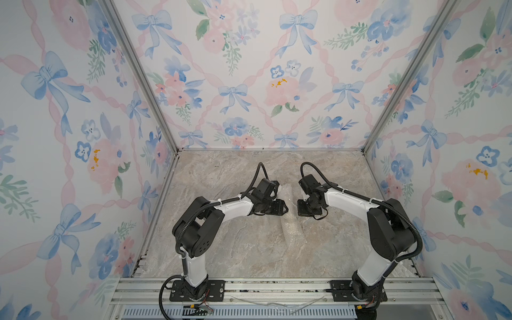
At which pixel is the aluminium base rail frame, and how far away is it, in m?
(129, 292), 0.765 m
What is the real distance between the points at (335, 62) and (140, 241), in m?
1.193
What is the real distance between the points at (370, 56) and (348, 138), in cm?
45.9
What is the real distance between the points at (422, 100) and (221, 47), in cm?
87.4
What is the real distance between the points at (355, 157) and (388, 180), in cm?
22.4
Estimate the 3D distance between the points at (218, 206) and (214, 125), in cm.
69.5
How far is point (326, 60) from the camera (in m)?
0.869
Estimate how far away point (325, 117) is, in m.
1.097
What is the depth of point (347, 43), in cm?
81.9
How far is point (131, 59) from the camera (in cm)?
81.8
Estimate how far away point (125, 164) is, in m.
0.799
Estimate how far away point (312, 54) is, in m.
0.854
